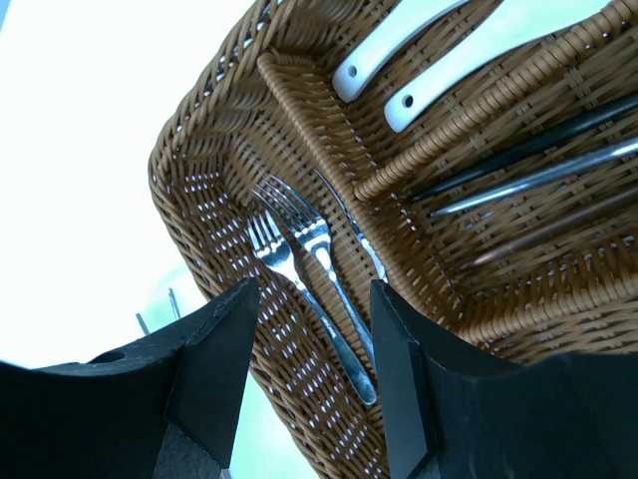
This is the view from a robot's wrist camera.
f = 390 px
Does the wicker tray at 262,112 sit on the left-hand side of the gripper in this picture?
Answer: Yes
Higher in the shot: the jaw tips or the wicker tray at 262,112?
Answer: The wicker tray at 262,112
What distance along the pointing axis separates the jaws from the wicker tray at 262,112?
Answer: 5.9 inches
